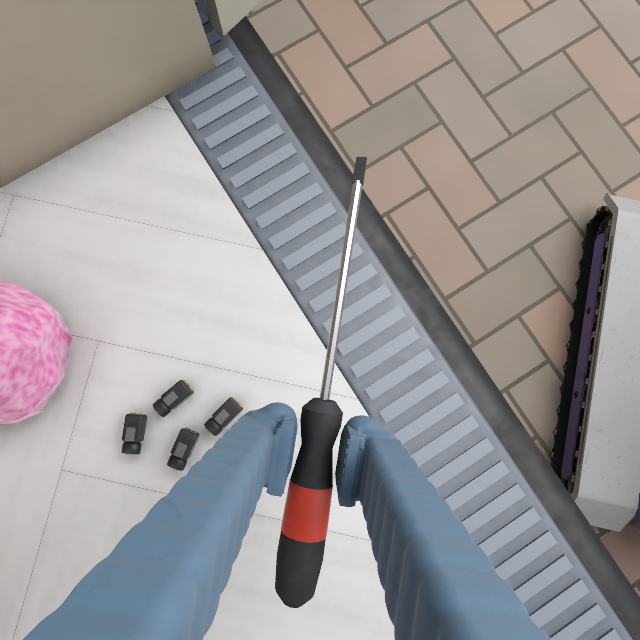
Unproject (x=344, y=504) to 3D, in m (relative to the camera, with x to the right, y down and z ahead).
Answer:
(0.013, 0.098, 0.259)

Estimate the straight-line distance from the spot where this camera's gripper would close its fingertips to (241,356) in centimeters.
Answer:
17.9

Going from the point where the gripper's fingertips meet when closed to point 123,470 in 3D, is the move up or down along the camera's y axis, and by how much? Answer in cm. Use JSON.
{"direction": "down", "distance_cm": 5.5}

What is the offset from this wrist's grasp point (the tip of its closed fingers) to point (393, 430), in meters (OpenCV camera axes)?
(0.069, 0.022, 0.153)

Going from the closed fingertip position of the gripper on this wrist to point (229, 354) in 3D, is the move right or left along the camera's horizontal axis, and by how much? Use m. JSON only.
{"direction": "left", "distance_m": 0.081}

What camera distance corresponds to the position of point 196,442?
17.22 inches

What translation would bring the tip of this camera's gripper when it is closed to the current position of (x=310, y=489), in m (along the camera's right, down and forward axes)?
(-0.003, 0.019, -0.012)

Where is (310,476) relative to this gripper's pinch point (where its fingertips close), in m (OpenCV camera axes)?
(-0.003, 0.012, -0.010)

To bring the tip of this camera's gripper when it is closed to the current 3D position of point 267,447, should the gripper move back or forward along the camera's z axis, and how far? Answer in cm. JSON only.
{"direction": "back", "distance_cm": 5.8}

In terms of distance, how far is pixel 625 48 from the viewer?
1.052 meters

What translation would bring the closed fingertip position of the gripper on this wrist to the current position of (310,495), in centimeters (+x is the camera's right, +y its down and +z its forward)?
(-0.3, 2.2, -1.2)

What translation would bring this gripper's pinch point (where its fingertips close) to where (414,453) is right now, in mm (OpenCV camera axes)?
(87, 42, 147)

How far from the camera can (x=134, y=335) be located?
45.2 centimetres

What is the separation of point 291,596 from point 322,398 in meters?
0.114

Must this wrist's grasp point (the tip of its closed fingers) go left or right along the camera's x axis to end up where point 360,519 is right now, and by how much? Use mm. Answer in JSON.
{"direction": "right", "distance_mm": 38}

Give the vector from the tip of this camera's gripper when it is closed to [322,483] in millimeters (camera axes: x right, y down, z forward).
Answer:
(4, 16, -9)

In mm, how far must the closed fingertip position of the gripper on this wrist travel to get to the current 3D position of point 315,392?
155

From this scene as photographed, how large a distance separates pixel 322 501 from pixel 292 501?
0.018m

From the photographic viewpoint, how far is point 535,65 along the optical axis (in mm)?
1044
